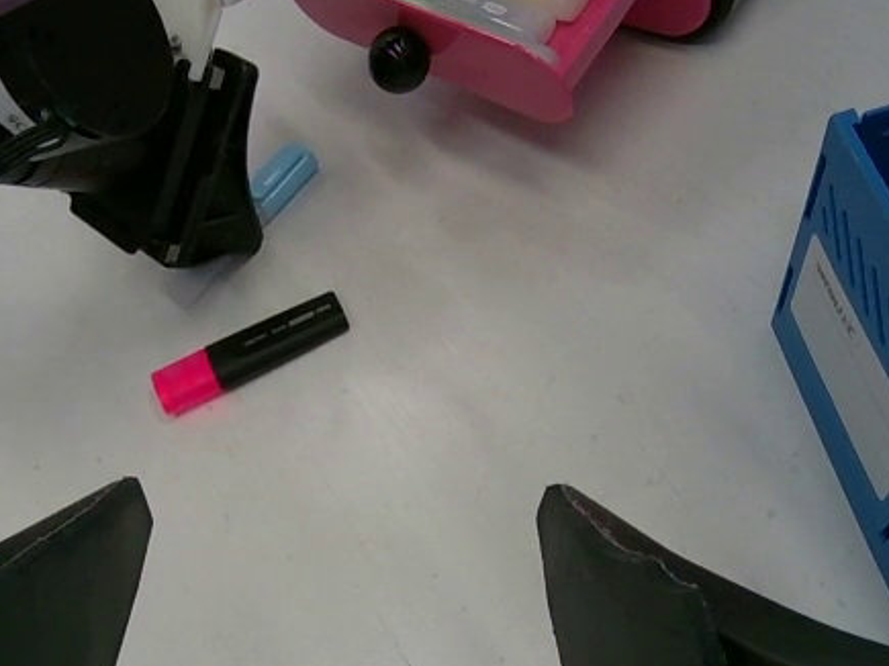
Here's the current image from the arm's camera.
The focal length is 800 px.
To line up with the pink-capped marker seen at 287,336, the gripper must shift left.
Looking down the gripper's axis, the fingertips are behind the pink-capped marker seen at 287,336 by 20.5cm.
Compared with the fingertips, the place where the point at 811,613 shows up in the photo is lower.
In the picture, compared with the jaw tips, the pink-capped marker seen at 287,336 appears higher.
